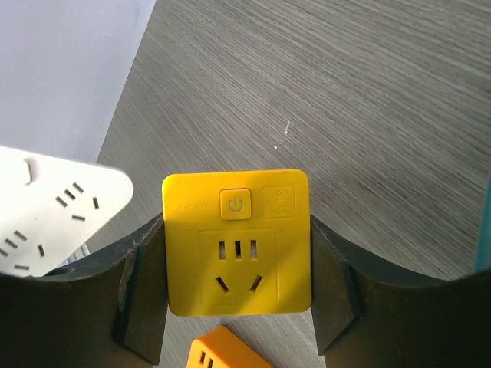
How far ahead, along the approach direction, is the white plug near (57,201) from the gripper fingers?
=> I'd say 1.0 in.
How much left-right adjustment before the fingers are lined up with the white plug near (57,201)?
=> Close to 4.5 in left.
